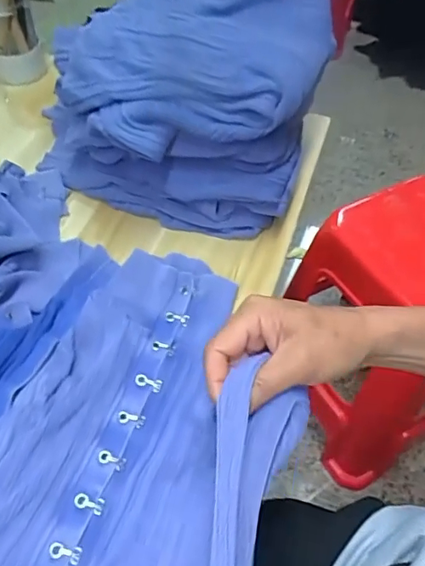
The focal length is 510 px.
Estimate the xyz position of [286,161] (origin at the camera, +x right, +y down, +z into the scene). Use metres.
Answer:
(0.077, -0.129, 0.541)

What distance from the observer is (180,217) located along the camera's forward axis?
589mm

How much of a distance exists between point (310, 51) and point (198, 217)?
0.672 feet

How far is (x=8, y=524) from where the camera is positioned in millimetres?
371

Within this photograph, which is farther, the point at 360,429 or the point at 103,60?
the point at 360,429

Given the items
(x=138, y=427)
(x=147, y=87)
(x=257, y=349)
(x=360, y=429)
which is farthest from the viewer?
(x=360, y=429)

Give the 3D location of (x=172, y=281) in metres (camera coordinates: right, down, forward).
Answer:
(-0.042, -0.001, 0.536)

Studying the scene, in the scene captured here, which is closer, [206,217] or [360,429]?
[206,217]

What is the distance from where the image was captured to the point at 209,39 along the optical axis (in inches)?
20.39

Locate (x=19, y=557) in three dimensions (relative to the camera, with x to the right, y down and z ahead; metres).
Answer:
(-0.139, 0.198, 0.363)

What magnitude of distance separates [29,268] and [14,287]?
28mm

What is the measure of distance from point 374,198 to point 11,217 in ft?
2.25

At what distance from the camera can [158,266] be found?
54.4cm

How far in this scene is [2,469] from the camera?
389mm

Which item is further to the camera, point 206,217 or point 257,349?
point 206,217

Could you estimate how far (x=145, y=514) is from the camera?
0.39 meters

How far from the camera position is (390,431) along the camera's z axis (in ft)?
3.77

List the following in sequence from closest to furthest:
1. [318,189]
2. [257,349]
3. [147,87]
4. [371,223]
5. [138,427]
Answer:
[257,349] → [138,427] → [147,87] → [371,223] → [318,189]

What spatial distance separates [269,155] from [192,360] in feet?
0.73

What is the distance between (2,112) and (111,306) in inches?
17.88

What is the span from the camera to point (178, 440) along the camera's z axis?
424 mm

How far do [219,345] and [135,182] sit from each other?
284 millimetres

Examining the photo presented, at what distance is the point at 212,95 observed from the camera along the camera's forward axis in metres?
0.49
